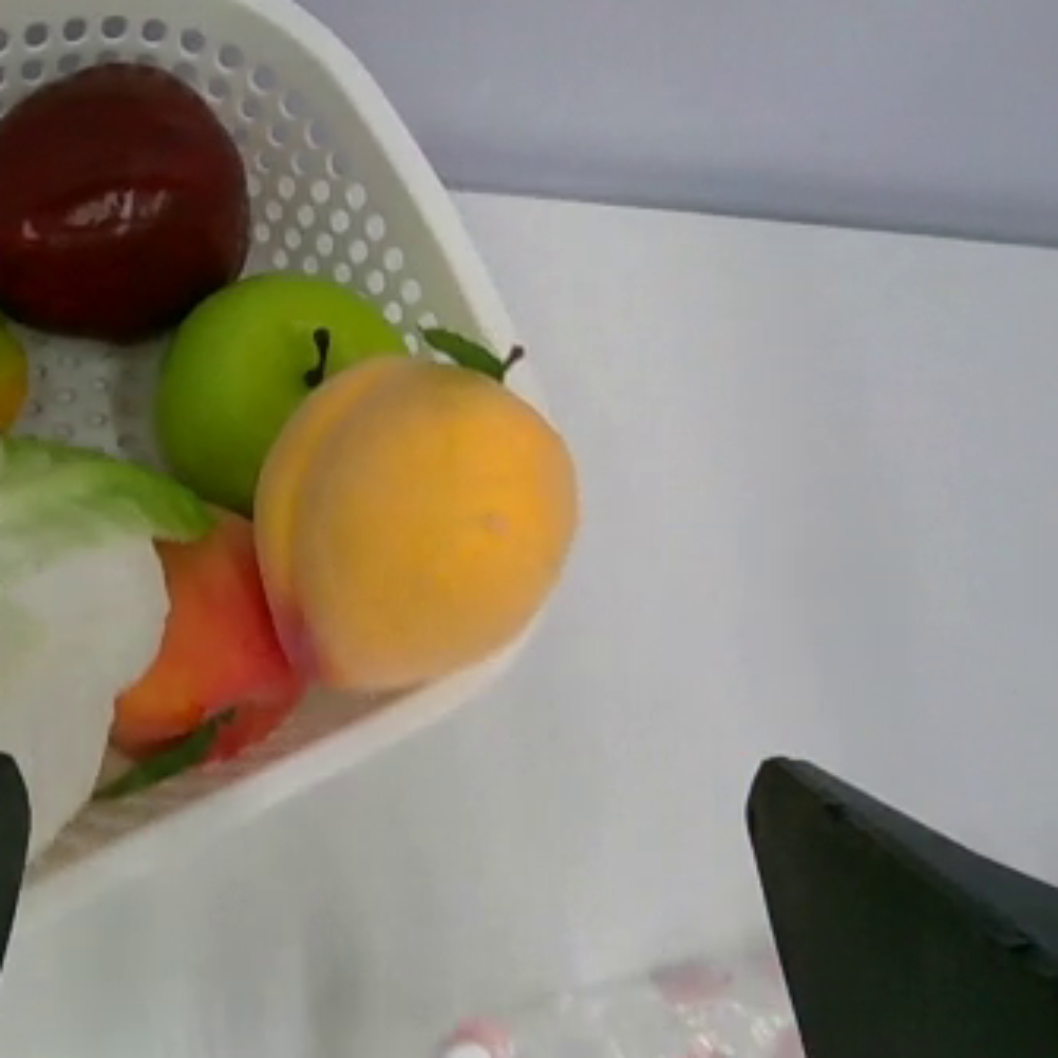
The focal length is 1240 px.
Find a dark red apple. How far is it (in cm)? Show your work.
Location: (99, 197)
Opposite edges: (24, 102), (187, 309)
Apparent size = sqrt((187 - 24)**2 + (309 - 102)**2) = 263 px
Real size ~ 7.3 cm
Distance from the camera = focal length * real size / apparent size = 1240 * 7.3 / 263 = 34.4 cm
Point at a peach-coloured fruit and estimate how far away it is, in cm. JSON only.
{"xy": [416, 524], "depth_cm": 27.7}
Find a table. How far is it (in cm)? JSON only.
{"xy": [980, 498], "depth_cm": 52.5}
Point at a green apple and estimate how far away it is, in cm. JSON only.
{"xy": [239, 378], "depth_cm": 34.4}
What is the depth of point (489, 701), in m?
0.424
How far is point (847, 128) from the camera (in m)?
0.485
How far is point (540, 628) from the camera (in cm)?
43.8
